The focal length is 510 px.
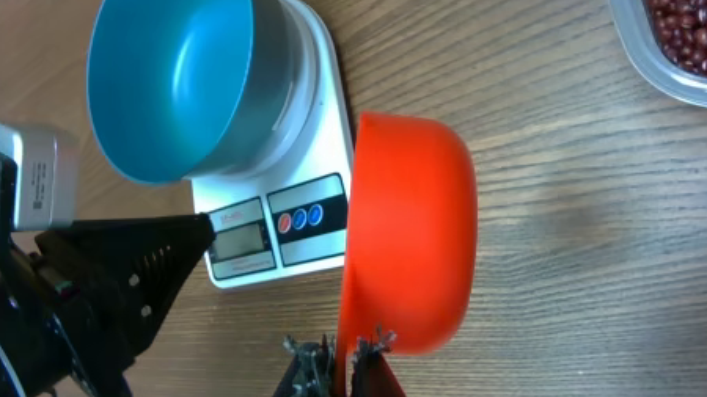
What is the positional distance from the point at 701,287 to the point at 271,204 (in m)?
0.269

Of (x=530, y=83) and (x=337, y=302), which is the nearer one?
(x=530, y=83)

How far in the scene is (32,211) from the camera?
0.209 metres

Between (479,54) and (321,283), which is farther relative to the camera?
(321,283)

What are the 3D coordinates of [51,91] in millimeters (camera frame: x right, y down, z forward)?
(-358, -127, 596)

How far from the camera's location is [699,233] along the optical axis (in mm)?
255

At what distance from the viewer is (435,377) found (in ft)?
1.076

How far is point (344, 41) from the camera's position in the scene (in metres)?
0.375

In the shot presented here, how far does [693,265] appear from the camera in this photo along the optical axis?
25.6cm

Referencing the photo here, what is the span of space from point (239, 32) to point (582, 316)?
0.298 meters

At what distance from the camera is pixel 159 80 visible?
39.9cm

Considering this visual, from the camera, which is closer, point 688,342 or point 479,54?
point 688,342

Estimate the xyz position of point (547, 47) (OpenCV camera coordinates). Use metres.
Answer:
(0.114, -0.089, 0.297)

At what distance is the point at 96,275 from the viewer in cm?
22.4

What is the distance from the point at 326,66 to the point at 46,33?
450 mm

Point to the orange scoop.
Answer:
(402, 233)

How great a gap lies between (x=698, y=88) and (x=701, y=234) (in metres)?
0.094

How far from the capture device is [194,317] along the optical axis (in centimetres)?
45.0
